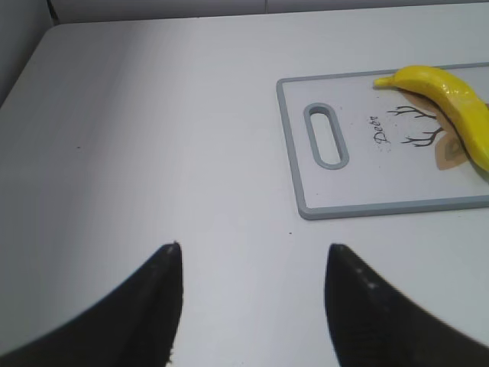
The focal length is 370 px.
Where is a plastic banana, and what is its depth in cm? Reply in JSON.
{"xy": [467, 112], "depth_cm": 43.0}
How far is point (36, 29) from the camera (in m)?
0.642
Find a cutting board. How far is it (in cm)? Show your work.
Pixel: (399, 160)
Endpoints: (287, 150), (457, 136)
Size in pixels = sqrt((457 - 287)**2 + (150 - 136)**2) = 171 px
Real size ~ 20.0 cm
Distance = focal length * real size / size in pixels = 370 * 20.0 / 171 = 43.3 cm
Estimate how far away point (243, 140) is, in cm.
46.6
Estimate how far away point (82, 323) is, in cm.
7.5
